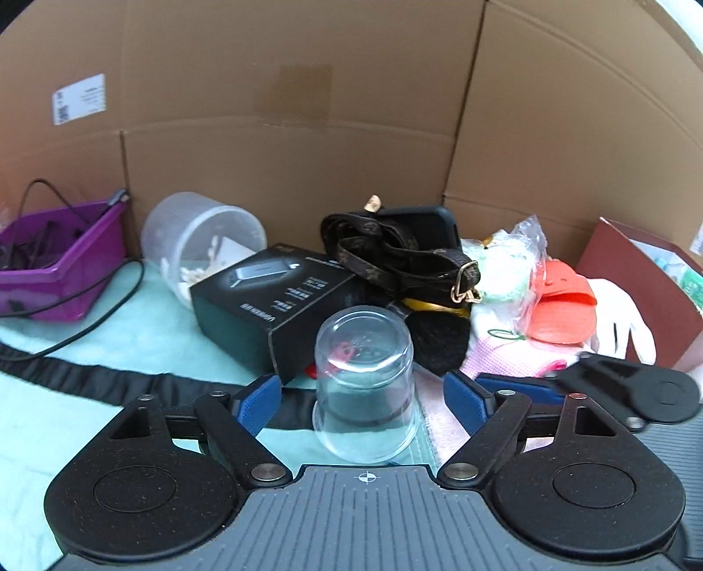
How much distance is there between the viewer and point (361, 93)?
25.4 centimetres

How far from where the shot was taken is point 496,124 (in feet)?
0.909

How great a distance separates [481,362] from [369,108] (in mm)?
235

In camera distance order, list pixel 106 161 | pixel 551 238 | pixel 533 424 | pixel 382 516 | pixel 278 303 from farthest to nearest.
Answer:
1. pixel 551 238
2. pixel 106 161
3. pixel 278 303
4. pixel 533 424
5. pixel 382 516

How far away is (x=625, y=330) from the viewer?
22.1cm

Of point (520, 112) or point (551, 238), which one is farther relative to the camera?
point (551, 238)

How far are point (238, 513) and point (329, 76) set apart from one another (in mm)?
304

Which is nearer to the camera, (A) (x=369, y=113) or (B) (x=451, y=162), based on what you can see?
(A) (x=369, y=113)

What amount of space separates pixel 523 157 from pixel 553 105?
7.2 cm

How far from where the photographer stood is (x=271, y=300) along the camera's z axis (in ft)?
0.671

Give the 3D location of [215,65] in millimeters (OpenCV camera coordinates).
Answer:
(-131, -206, 215)

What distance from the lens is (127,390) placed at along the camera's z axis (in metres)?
0.183

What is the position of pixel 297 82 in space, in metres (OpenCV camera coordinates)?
(-0.058, -0.189, 0.240)

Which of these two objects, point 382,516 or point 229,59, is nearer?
point 382,516

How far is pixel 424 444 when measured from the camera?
190mm

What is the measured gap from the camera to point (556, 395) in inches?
5.73

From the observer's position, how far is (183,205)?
0.238 meters

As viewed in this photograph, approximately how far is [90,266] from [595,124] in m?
0.550

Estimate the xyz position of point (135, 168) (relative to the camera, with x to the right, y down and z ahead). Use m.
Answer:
(-0.234, -0.131, 0.257)

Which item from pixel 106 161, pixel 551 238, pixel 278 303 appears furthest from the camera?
pixel 551 238

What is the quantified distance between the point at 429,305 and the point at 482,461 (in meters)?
0.177

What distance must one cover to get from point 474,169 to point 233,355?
0.284m

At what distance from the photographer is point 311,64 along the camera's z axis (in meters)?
0.231
